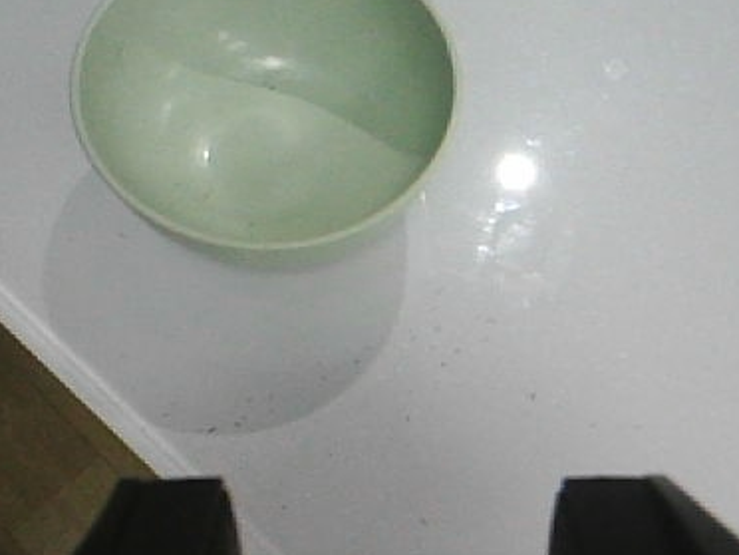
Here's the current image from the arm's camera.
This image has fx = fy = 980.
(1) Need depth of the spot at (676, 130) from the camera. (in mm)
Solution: approximately 409 millimetres
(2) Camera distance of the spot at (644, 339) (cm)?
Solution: approximately 36.9 centimetres
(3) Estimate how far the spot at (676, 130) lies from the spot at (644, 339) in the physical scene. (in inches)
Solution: approximately 3.8 inches
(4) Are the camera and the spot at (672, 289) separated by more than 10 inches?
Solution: yes
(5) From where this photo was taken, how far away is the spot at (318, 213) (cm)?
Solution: approximately 38.3 centimetres
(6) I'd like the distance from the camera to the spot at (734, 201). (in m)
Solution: approximately 0.396 metres
